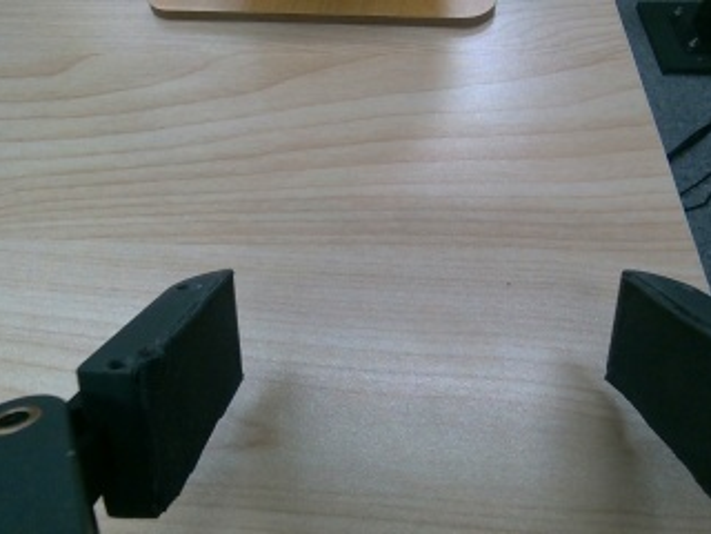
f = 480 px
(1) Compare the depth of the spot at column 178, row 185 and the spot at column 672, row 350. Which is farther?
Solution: The spot at column 178, row 185.
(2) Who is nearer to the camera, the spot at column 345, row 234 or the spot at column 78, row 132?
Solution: The spot at column 345, row 234.
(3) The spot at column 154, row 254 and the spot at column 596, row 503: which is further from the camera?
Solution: The spot at column 154, row 254.
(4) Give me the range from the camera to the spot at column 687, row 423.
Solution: 6.9 cm.
